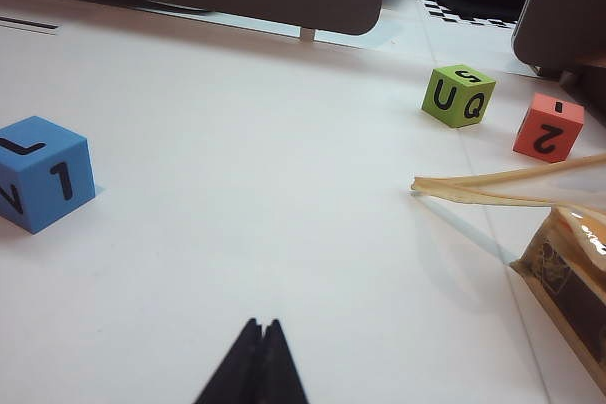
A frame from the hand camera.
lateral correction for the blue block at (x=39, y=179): left
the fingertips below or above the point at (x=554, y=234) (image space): below
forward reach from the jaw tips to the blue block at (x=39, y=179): 172 millimeters
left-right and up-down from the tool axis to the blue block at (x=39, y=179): 163 millimeters to the left; 77 millimeters down
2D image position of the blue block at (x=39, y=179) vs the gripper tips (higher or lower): higher
